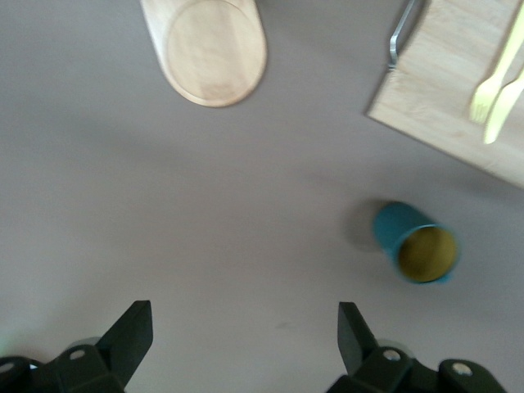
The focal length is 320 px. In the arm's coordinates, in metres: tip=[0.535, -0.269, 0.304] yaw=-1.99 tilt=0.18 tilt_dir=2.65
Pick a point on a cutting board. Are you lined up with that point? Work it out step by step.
Cutting board: at (208, 41)
Where the gripper would land: (260, 186)
Offset right in the picture ≈ -0.061 m
Offset up in the picture ≈ 0.194 m
Picture right, in the arm's axes = (cos(yaw), sin(yaw)) = (cos(-1.99), sin(-1.99)) = (-0.407, -0.913)
Picture up, in the arm's axes = (-sin(yaw), cos(yaw)) = (0.913, -0.407)
Move = offset right × picture right + offset up × picture up = -0.061 × (-0.407, -0.913) + 0.194 × (0.913, -0.407) = (0.202, -0.023) m
Goal = tip + move = (0.535, -0.269) + (0.202, -0.023) = (0.737, -0.292) m
Distance to move = √(0.202² + (-0.023)²) = 0.203 m
Lined up (within 0.02 m)? 0.203 ≥ 0.02, so no
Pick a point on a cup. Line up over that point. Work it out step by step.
Cup: at (422, 249)
Where the gripper would land: (260, 186)
Offset right in the picture ≈ 0.229 m
Offset up in the picture ≈ -0.085 m
Picture right, in the arm's axes = (cos(yaw), sin(yaw)) = (cos(-1.99), sin(-1.99)) = (-0.407, -0.913)
Picture up, in the arm's axes = (-sin(yaw), cos(yaw)) = (0.913, -0.407)
Move = offset right × picture right + offset up × picture up = 0.229 × (-0.407, -0.913) + (-0.085) × (0.913, -0.407) = (-0.171, -0.174) m
Goal = tip + move = (0.535, -0.269) + (-0.171, -0.174) = (0.364, -0.443) m
Distance to move = √((-0.171)² + (-0.174)²) = 0.244 m
Lined up before moving (within 0.02 m)? 0.244 ≥ 0.02, so no
